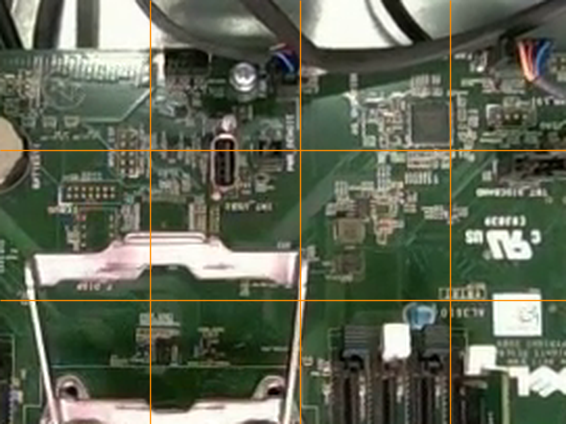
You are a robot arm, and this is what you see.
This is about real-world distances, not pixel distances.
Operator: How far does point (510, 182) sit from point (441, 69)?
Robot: approximately 3.7 centimeters
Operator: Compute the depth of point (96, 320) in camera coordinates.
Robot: approximately 22.2 centimeters
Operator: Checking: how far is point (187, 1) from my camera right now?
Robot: approximately 25.2 centimeters
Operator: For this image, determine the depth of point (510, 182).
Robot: approximately 24.0 centimeters
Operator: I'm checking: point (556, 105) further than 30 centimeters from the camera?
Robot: no
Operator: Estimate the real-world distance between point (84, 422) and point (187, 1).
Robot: approximately 12.8 centimeters
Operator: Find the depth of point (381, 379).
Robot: approximately 22.3 centimeters
